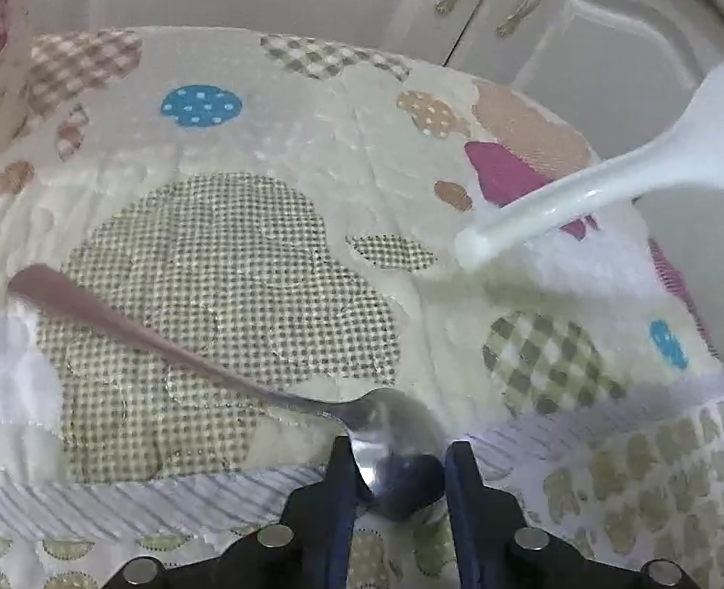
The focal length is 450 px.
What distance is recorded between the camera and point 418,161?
0.22m

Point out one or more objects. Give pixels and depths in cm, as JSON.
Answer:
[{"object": "quilted cloth", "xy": [262, 166], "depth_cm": 18.4}]

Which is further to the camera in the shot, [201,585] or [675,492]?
[675,492]

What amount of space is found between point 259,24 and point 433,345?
0.35m

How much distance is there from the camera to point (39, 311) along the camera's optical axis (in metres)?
0.12

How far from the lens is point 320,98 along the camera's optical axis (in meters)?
0.23

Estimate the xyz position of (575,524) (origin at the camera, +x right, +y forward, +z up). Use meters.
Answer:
(0.075, 0.129, -0.080)

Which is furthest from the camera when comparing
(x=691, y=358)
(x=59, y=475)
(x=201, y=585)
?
(x=691, y=358)

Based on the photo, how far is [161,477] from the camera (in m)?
0.10

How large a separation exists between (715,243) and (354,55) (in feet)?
1.98

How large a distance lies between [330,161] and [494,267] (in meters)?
0.09

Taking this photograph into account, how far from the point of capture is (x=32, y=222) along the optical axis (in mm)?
134

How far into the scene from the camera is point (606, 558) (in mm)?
123

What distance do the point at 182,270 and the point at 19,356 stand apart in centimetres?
6.2

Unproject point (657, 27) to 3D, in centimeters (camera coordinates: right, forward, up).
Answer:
(33.5, 37.6, 33.5)

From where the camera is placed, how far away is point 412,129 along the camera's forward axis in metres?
0.24

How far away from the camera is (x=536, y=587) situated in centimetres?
5.9

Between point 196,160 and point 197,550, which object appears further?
point 196,160
